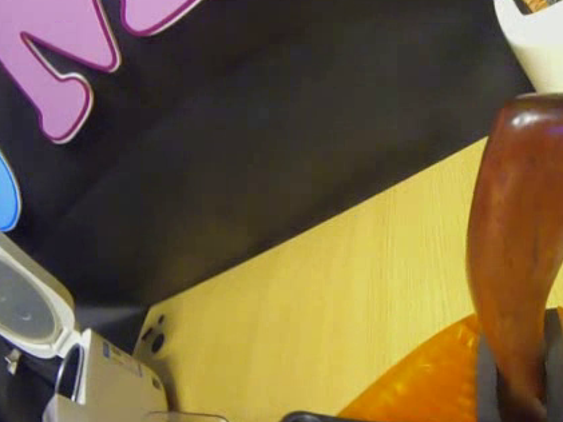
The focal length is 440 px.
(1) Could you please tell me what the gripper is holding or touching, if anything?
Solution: It appears to be holding a curved, glossy reddish-brown object that looks like wood.
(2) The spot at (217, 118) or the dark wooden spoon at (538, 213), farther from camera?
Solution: spot at (217, 118)
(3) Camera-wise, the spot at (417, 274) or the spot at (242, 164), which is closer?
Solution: spot at (417, 274)
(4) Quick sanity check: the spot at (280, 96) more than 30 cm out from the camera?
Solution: Yes.
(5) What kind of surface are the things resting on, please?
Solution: A light, wood-grain tabletop
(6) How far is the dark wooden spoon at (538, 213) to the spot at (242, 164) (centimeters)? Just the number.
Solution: 48.3
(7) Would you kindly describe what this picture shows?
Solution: A tilted close-up view shows a glossy brown object and a shiny orange item at the right, a pale device at the lower left, and pink shapes against a black backdrop.
